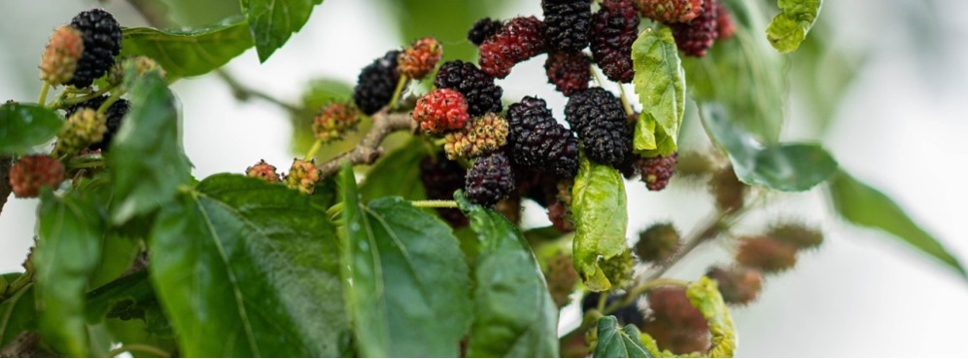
Give me the longest visible dimension of the ripe black mulberry at (541, 139).
Answer:
About 0.023m, I think.
Can I get the width of the ripe black mulberry at (541, 139)?
Answer:
Somewhere near 0.015m.
Tell me how wide the yellowing leaf at (598, 220) is.
Answer:
Looks like 0.013m.
